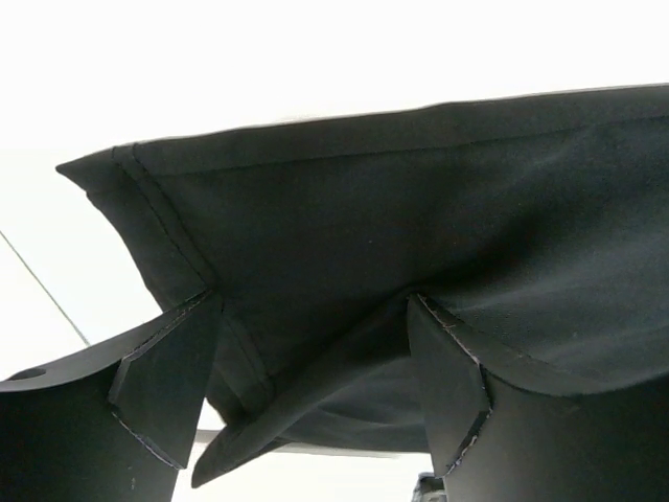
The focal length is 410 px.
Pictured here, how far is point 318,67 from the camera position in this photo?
9.2 cm

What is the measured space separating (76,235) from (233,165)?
6.8cm

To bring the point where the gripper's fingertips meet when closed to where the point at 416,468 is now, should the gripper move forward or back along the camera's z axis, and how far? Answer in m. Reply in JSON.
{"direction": "forward", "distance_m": 0.102}

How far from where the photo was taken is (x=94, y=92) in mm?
105

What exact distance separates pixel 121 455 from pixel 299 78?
3.52 inches

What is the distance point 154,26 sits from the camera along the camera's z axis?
9.2cm

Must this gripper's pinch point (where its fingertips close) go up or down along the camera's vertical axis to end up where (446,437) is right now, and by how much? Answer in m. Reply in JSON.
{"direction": "down", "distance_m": 0.028}

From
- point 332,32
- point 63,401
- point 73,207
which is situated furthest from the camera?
point 73,207

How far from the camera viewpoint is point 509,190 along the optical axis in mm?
110

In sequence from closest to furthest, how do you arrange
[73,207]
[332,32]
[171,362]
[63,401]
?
[63,401] → [332,32] → [171,362] → [73,207]

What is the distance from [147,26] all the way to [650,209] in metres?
0.134

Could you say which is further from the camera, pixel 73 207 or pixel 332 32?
pixel 73 207

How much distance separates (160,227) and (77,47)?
0.051 meters

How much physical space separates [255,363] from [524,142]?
126mm

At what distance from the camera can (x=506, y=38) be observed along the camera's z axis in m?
0.084

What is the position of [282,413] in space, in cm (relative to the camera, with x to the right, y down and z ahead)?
(-1.9, 6.9, 17.8)

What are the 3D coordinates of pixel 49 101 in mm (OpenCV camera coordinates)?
(-74, -41, 108)

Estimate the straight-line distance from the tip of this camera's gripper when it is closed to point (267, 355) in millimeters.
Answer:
34

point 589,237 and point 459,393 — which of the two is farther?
point 589,237

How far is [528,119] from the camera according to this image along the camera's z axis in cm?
9.5

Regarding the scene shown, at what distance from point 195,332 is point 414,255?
0.234 ft

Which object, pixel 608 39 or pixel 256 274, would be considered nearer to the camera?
pixel 608 39

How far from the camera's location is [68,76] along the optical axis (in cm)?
10.3

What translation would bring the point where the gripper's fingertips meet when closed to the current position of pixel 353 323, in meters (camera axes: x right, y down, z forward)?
(0.015, 0.008, 0.002)

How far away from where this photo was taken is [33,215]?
136 mm

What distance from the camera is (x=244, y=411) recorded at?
7.51 inches

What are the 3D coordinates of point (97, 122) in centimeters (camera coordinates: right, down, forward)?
(-6.2, -3.6, 11.0)
